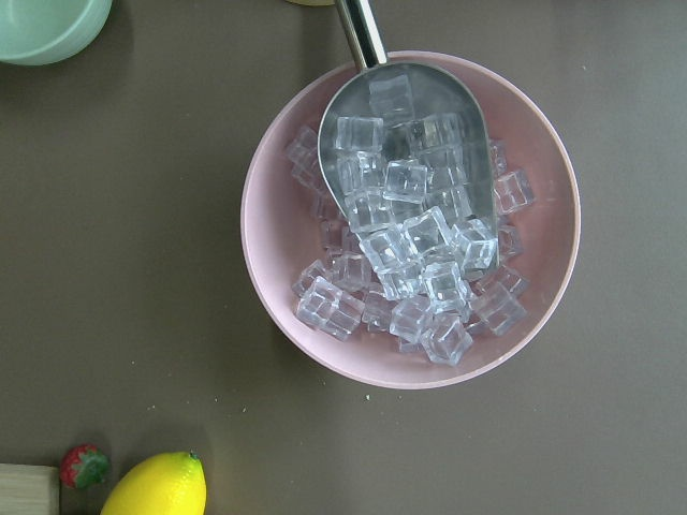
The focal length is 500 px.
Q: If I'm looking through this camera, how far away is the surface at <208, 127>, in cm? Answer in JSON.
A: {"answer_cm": 39.8}
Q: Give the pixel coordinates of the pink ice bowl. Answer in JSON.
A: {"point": [408, 219]}
